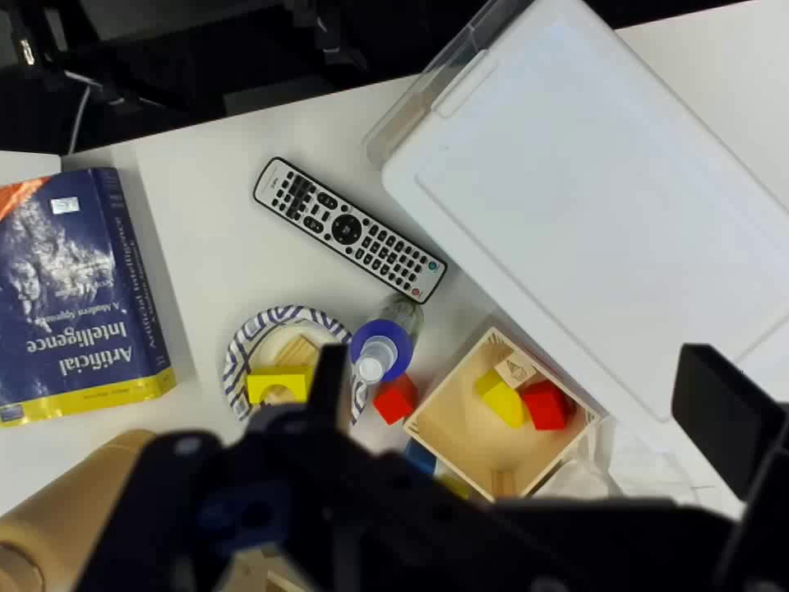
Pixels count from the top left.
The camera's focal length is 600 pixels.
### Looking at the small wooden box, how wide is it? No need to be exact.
141 mm

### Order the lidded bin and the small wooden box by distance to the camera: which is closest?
the lidded bin

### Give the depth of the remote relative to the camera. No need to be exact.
603 mm

